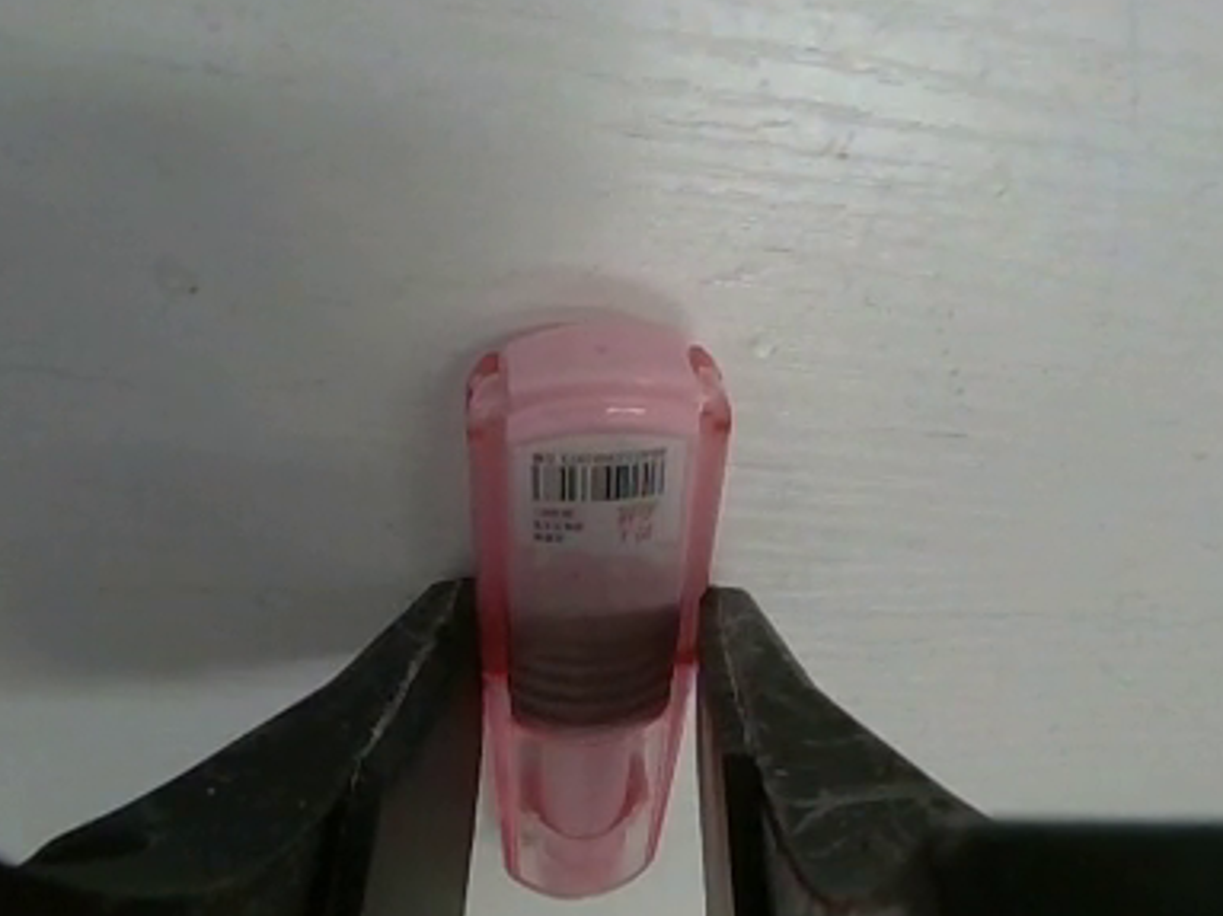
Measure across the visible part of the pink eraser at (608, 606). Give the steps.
Physical size ~ 2.4 cm
Edges: (480, 613), (697, 602)
Apparent size = sqrt((697 - 480)**2 + (613 - 602)**2) = 217 px
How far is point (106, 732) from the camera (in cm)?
15.3
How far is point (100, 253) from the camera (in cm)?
11.9
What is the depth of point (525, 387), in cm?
12.2
